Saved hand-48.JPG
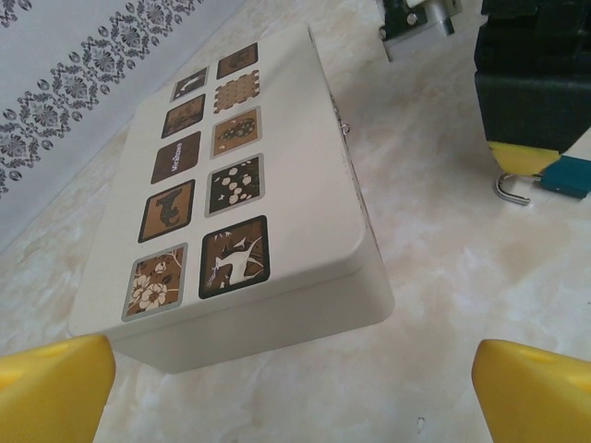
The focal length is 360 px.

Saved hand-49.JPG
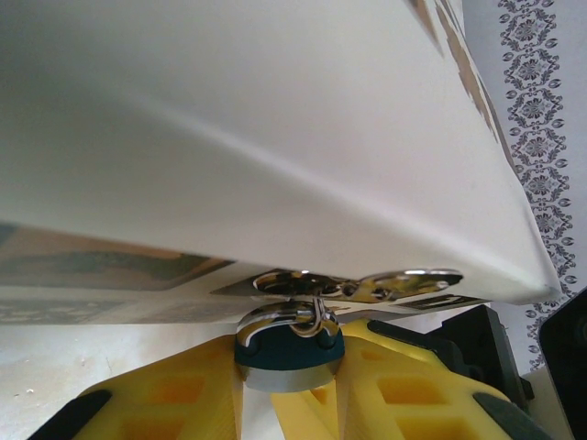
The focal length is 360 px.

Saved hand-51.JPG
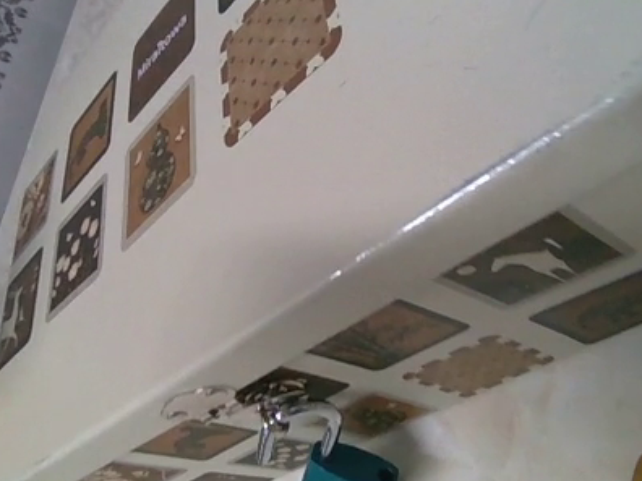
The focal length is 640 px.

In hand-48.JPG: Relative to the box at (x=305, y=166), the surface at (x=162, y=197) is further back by 39 mm.
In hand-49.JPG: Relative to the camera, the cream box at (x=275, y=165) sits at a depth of 39 mm.
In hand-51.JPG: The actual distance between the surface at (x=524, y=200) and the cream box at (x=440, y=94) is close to 22 mm.
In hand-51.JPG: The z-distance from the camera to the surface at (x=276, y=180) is 129 mm.
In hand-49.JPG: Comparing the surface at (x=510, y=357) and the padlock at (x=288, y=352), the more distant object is the surface at (x=510, y=357).
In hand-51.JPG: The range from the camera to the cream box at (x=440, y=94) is 103 mm.
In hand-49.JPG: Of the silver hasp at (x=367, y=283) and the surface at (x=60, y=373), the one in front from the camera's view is the silver hasp at (x=367, y=283).
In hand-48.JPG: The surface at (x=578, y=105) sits 163 mm from the camera.
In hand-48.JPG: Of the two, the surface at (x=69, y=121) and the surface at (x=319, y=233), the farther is the surface at (x=69, y=121).
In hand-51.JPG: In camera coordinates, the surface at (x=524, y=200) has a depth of 98 mm.
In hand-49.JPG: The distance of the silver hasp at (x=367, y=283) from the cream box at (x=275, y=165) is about 51 mm.
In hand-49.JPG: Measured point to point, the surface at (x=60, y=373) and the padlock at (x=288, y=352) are 91 mm apart.
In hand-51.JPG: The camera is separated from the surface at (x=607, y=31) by 84 mm.
